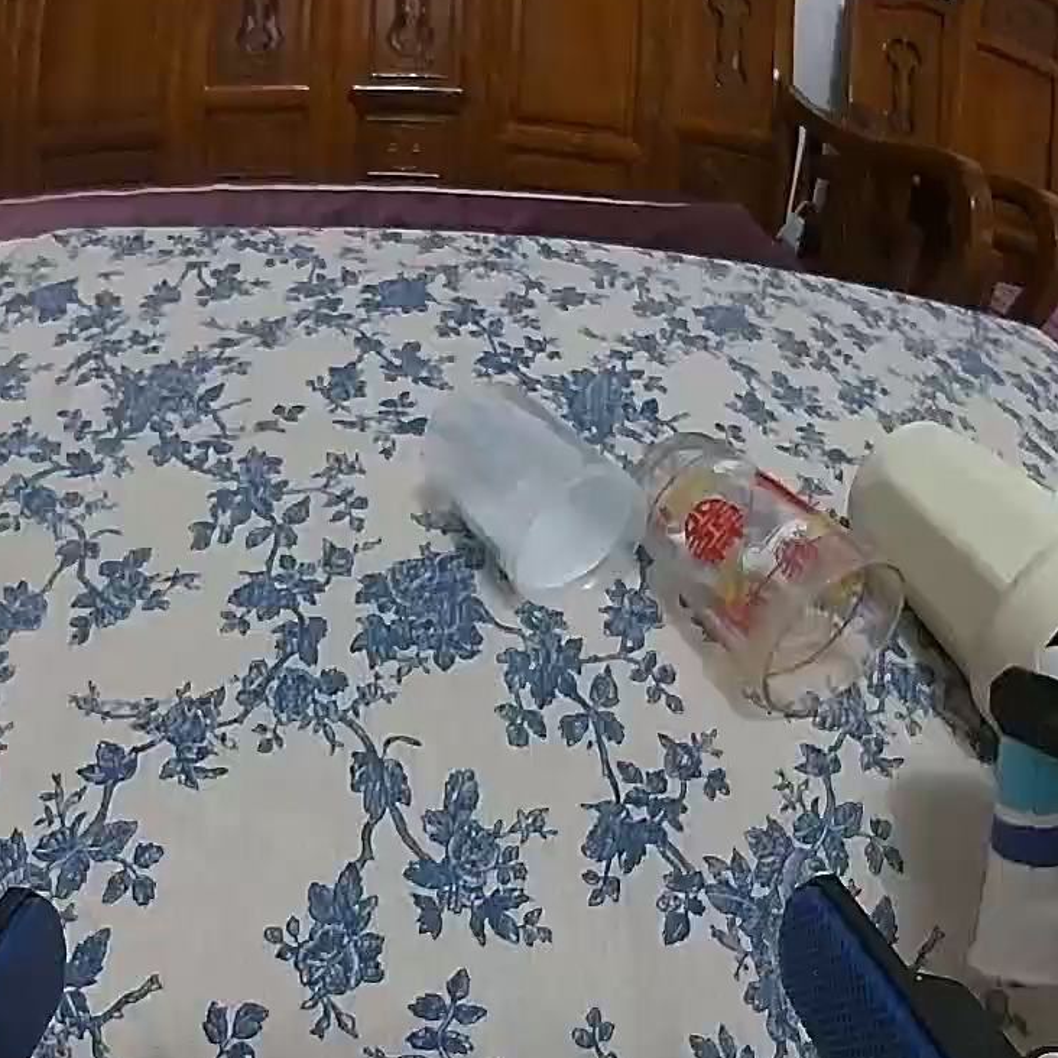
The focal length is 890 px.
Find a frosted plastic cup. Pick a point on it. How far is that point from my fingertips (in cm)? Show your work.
Where the fingertips would meet: pixel (422, 871), depth ≈ 13.1 cm
Frosted plastic cup: pixel (541, 496), depth ≈ 32.1 cm
Ahead = object depth - fingertip depth = 32.1 - 13.1 = 19.0 cm
Right of the fingertips ≈ 4.3 cm
Down from the fingertips ≈ -8.7 cm
Total distance = √(ahead² + right² + down²) = √(19.0² + 4.3² + (-8.7)²) = 21.3 cm
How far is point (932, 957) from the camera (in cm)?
22.6
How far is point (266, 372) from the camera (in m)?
0.455
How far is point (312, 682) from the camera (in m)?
0.294
